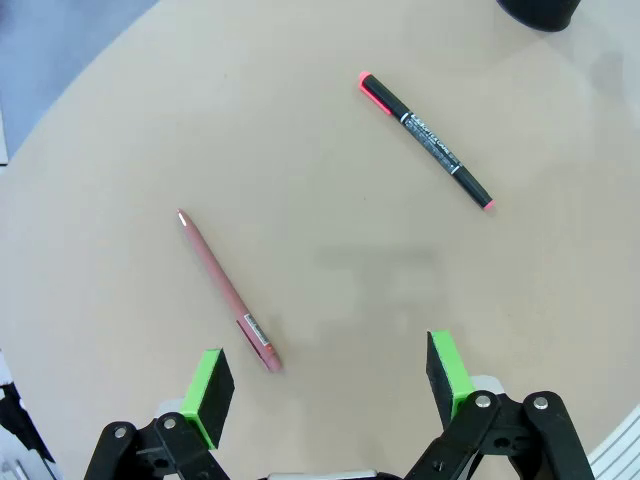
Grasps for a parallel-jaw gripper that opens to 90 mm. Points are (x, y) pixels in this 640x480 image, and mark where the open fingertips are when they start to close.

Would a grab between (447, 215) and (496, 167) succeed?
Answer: No

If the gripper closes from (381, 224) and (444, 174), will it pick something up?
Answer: No

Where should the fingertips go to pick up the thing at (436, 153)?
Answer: [[407, 151], [438, 124]]

